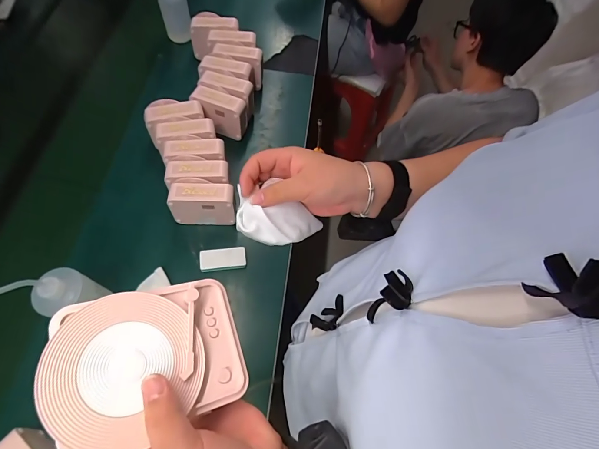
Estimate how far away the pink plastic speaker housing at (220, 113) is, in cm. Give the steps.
Edge pixels: (189, 97), (247, 119)
Real span ≈ 14.8 cm
Span in the image = √((247 − 189)² + (119 − 97)²) = 62 px
Focal length ≈ 330 px
Depth = focal length × real span ÷ span in the image = 330 × 14.8 ÷ 62 = 78.8 cm
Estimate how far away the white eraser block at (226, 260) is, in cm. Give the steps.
Edge pixels: (199, 261), (245, 257)
Real span ≈ 9.7 cm
Span in the image = √((245 − 199)² + (261 − 257)²) = 46 px
Depth = focal length × real span ÷ span in the image = 330 × 9.7 ÷ 46 = 69.6 cm
